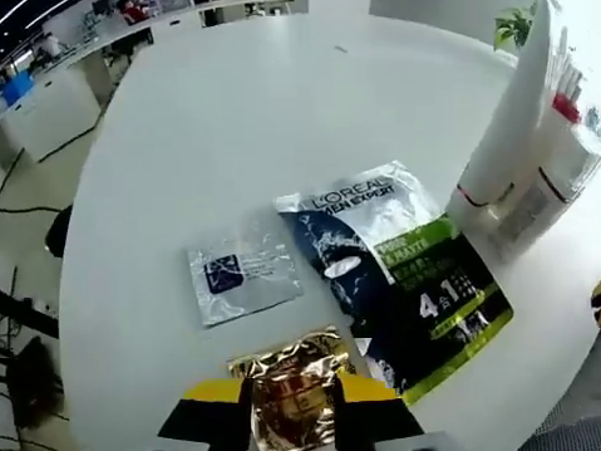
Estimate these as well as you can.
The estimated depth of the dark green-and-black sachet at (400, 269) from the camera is 6.2 inches.
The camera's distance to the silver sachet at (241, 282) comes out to 6.4 inches.
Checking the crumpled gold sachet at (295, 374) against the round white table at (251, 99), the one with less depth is the crumpled gold sachet.
